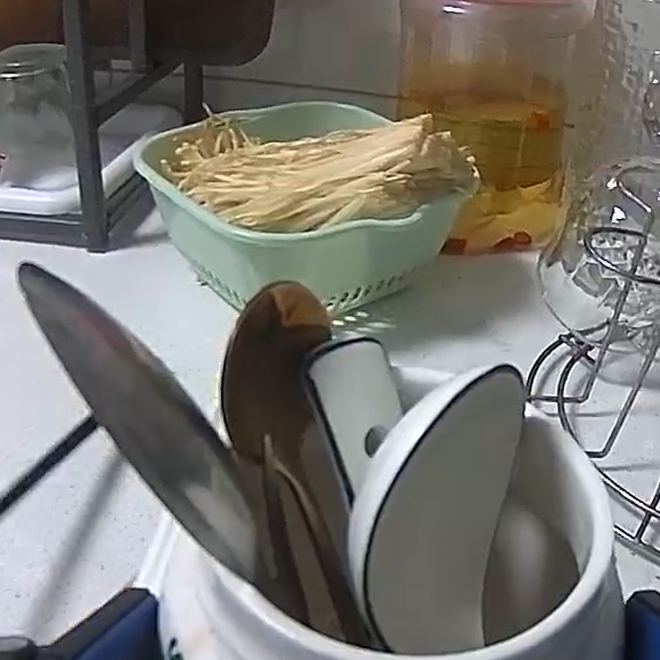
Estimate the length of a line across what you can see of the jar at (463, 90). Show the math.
Actual size ~ 8.8 cm
Edge pixels: (399, 88), (566, 94)
Size in the image = sqrt((566 - 399)**2 + (94 - 88)**2) = 167 px
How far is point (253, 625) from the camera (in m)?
0.108
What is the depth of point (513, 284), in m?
0.428
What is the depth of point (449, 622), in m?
0.130
